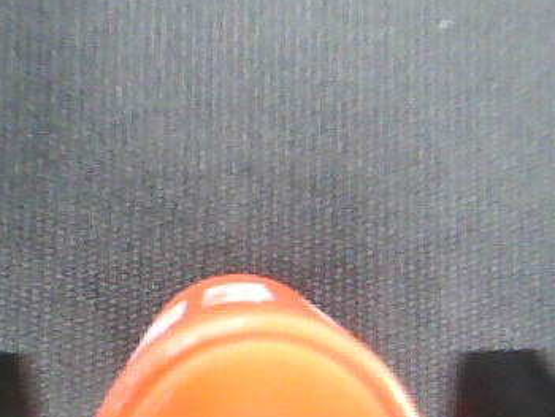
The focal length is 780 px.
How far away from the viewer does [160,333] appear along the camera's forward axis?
11.7 centimetres

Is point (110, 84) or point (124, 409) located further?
point (110, 84)

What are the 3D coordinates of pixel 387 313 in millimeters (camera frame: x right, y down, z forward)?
(24, 23, 176)

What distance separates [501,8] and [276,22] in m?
0.052

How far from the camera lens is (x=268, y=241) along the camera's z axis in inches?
6.91

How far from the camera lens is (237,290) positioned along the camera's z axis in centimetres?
14.6

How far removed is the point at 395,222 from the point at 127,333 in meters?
0.065

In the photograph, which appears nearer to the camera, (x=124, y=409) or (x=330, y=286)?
(x=124, y=409)

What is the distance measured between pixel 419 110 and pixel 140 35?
65mm

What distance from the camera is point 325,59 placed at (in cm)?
17.7

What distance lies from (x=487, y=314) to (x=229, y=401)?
0.308 ft

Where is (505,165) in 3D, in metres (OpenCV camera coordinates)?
(0.052, -0.010, 0.181)

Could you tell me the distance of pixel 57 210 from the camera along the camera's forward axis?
0.573ft

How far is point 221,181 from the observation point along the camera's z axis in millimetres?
175

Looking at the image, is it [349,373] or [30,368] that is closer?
[349,373]

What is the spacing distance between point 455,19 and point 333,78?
0.104 feet

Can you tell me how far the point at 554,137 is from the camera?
0.600ft

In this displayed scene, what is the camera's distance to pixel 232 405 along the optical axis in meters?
0.102

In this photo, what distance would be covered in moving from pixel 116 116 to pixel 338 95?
50 millimetres

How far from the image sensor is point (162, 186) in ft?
0.575

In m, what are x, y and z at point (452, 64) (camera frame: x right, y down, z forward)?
(0.040, -0.033, 0.181)
